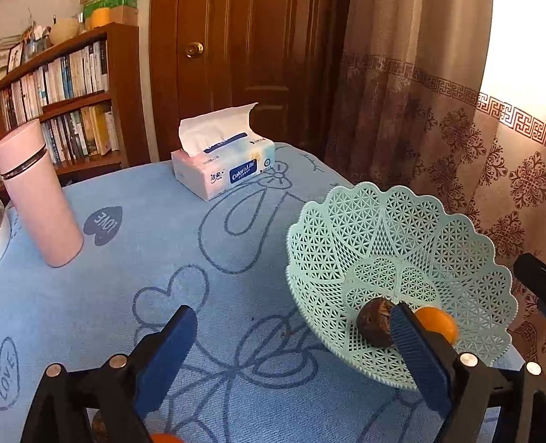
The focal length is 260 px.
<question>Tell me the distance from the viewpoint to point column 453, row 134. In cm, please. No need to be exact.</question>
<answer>About 63 centimetres.</answer>
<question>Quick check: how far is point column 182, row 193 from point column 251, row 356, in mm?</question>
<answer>I get 244 millimetres.</answer>
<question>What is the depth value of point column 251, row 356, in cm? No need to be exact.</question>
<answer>Approximately 18 centimetres.</answer>
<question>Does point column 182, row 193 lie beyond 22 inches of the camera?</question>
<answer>no</answer>
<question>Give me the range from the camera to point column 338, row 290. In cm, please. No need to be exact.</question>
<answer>The depth is 23 centimetres.</answer>
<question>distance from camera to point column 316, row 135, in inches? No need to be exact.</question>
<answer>It's about 46 inches away.</answer>
